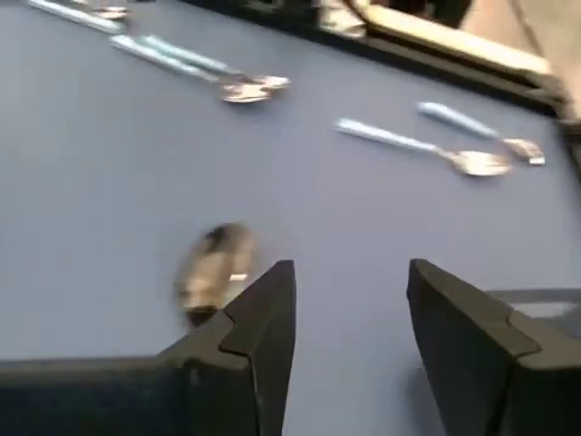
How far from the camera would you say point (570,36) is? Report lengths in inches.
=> 123.9
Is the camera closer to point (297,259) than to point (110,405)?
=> no
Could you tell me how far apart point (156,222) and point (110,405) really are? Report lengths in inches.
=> 10.5
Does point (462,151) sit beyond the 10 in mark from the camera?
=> yes
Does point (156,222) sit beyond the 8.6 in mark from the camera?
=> yes
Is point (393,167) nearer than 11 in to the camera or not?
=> no
